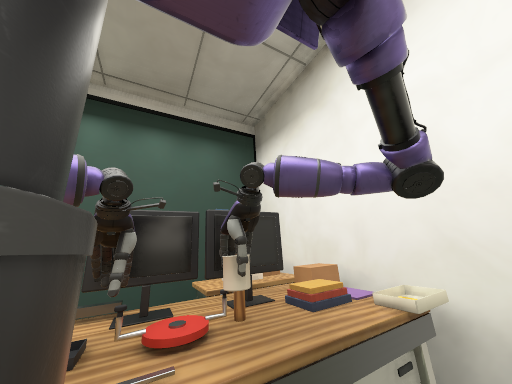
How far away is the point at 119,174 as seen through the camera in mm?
563

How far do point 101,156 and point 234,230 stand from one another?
6.731 ft

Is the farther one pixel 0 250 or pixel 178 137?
pixel 178 137

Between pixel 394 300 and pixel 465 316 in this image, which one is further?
pixel 465 316

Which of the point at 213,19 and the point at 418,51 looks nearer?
the point at 213,19

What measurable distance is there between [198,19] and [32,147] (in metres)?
0.289

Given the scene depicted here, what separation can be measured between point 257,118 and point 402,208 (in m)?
2.236

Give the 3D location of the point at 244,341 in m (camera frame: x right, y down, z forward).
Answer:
(-0.036, 0.472, 0.621)

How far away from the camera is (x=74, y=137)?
0.090 metres

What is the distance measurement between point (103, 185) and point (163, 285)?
69.36 inches

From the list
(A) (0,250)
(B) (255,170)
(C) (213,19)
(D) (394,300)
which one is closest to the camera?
(A) (0,250)

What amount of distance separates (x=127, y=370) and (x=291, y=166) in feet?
2.262

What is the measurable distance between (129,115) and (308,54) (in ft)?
6.655

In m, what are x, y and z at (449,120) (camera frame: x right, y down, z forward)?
(1.008, -0.373, 1.026)

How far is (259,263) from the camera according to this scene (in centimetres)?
113.0

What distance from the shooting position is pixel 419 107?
3.771ft

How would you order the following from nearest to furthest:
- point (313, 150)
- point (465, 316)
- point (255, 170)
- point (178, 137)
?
point (255, 170) < point (465, 316) < point (313, 150) < point (178, 137)

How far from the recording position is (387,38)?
372 mm

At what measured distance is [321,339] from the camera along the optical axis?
606 mm

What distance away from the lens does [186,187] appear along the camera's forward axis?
2.307 metres

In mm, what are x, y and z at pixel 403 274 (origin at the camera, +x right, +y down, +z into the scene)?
(862, 482, 1151)

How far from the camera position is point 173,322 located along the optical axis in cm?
68.5

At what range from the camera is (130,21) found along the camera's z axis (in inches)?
62.87
